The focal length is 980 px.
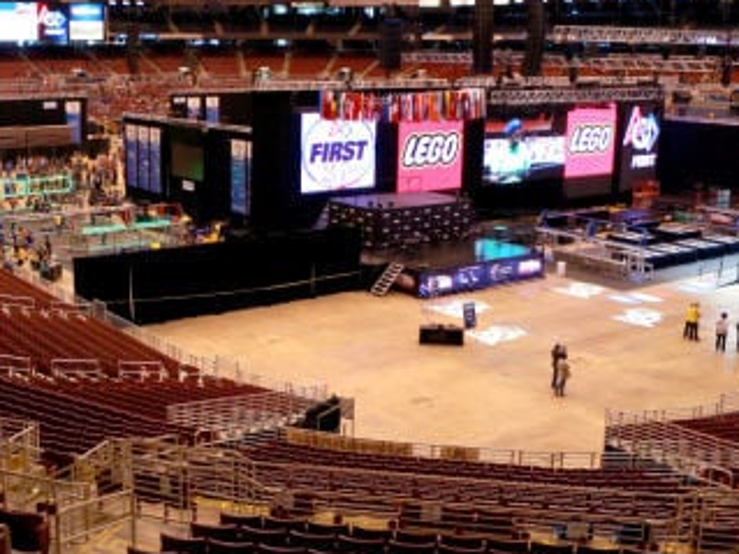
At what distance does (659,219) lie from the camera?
42091 mm

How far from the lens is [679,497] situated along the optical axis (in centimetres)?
1171

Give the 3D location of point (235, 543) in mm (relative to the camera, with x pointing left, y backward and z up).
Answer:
(1191, -8617, -2350)

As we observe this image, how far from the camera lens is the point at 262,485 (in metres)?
12.1

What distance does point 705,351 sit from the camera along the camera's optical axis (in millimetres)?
26890

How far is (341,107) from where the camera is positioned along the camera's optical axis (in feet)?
109

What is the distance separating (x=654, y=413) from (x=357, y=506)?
11.5m

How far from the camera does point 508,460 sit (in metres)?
19.2

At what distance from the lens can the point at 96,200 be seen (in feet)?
128

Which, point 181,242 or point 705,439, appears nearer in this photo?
point 705,439

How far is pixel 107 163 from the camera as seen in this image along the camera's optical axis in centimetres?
4665

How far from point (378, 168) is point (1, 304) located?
16990 millimetres

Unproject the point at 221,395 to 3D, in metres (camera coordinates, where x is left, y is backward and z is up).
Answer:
(2.80, -18.29, -2.23)

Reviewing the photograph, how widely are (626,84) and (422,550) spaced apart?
3657 cm

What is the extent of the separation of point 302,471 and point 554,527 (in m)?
3.31

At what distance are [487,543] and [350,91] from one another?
25.3 meters

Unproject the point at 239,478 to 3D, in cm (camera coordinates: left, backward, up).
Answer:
(155, -1159, -239)

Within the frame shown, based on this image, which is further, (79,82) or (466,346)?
(79,82)

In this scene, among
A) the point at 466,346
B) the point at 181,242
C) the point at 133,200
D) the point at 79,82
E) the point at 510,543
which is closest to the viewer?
the point at 510,543

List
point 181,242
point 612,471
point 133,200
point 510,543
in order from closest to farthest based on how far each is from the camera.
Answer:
1. point 510,543
2. point 612,471
3. point 181,242
4. point 133,200

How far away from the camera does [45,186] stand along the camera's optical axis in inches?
1581

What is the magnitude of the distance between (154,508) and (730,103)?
42.0 m

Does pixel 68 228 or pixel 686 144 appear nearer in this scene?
pixel 68 228
